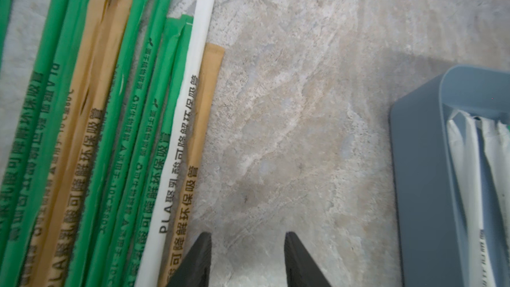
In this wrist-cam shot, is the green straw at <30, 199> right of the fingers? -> No.
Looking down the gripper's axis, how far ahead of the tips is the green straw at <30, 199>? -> I'd say 12 millimetres.
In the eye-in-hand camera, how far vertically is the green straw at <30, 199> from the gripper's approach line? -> Nudge it 12 millimetres up.
